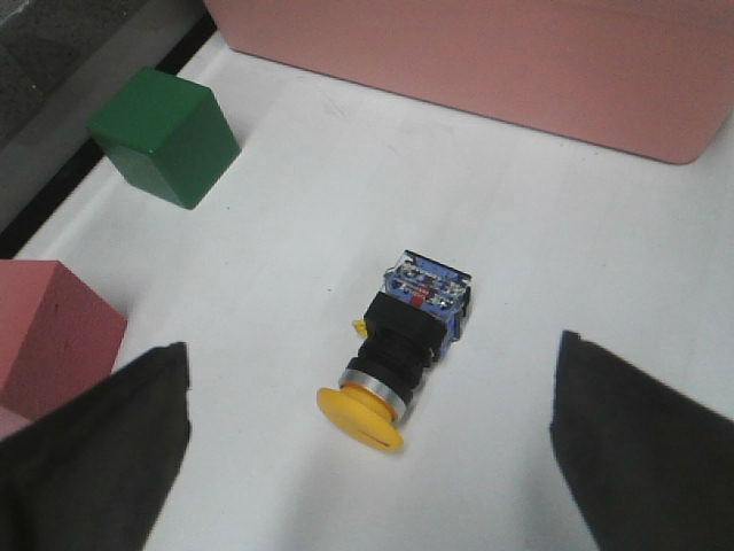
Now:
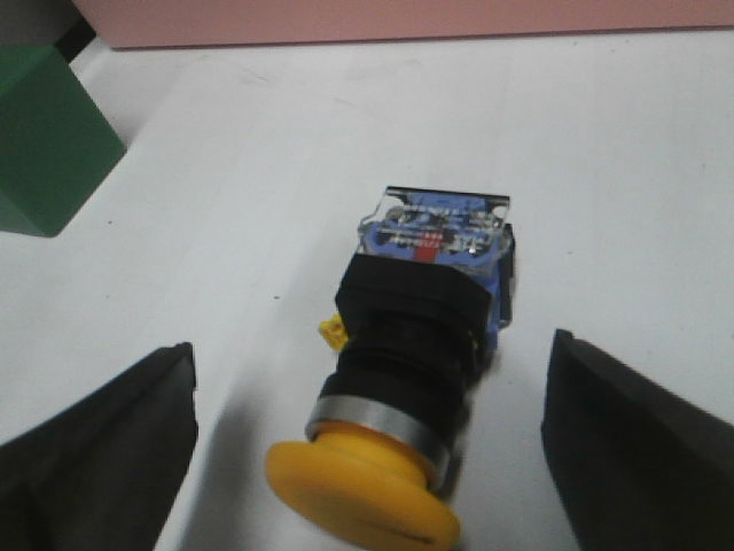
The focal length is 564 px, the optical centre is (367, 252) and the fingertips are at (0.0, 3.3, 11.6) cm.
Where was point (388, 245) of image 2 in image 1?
[398, 290]
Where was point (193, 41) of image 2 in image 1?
[293, 62]
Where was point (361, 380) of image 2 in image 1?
[368, 365]
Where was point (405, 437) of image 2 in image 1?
[384, 397]
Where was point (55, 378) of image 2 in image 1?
[194, 310]
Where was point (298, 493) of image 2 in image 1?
[332, 410]
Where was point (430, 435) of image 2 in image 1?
[397, 398]
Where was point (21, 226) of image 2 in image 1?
[170, 197]
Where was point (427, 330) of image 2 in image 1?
[407, 344]
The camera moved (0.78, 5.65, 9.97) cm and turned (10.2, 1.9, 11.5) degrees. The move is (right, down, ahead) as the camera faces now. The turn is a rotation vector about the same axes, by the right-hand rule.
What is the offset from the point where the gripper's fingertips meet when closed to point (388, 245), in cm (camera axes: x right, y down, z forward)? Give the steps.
Match in image 1: (398, 290)
Lens distortion: small
With the camera's turn undone = (398, 290) rotated by (-10.2, -1.9, -11.5) degrees = (397, 387)
Parallax in y = 387 − 245 = 142 px
Pixels from centre = 387 − 252 = 135 px
Depth = (focal length × move down − pixels from centre × move ahead) ÷ parallax = (564 × 5.65 − 135 × 9.97) ÷ 142 = (3186.6 − 1345.95) ÷ 142 = 1840.65 ÷ 142 = 13.0 cm
Right of the camera = (x − centre x) × depth ÷ focal length = (388 − 367) × 13.0 ÷ 564 = 0.5 cm
Down from the camera = (y − centre y) × depth ÷ focal length = (245 − 252) × 13.0 ÷ 564 = -0.2 cm
Offset = (right, down, depth) − fingertips = (0.5, -0.2, 13.0) − (0.0, 3.3, 11.6) = (0.5, -3.5, 1.4) cm
If I closed now, would that point be between the fingertips? no
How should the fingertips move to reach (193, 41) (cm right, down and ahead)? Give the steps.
Match in image 1: (293, 62)
Lens distortion: small
With the camera's turn undone = (293, 62) rotated by (-10.2, -1.9, -11.5) degrees = (252, 187)
Parallax in y = 187 − 41 = 146 px
Pixels from centre = 187 − 252 = -65 px
Depth = (focal length × move down − pixels from centre × move ahead) ÷ parallax = (564 × 5.65 − (-65) × 9.97) ÷ 146 = (3186.6 − (-648.05)) ÷ 146 = 3834.65 ÷ 146 = 26.3 cm
Right of the camera ≈ -8.0 cm
Down from the camera ≈ -9.7 cm
Offset = (right, down, depth) − fingertips = (-8.0, -9.7, 26.3) − (0.0, 3.3, 11.6) = (-8.0, -13.0, 14.7) cm
If I closed now, would that point be between the fingertips? no
